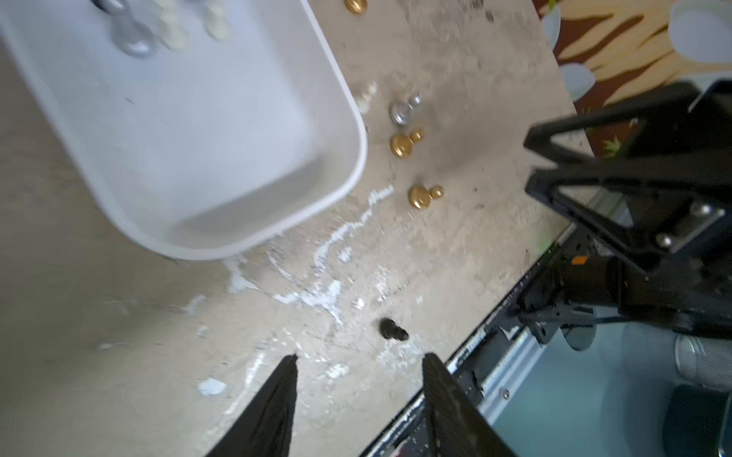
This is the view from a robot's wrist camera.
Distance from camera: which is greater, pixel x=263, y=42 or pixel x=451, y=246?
pixel x=451, y=246
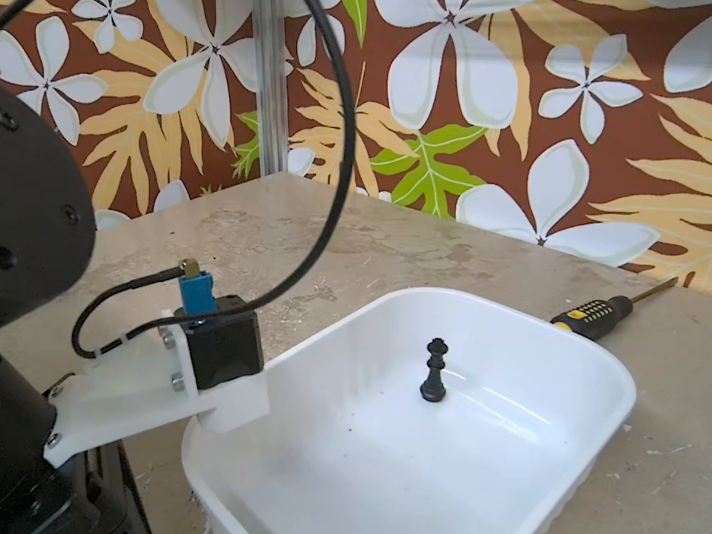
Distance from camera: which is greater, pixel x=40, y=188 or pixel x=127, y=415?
pixel x=127, y=415
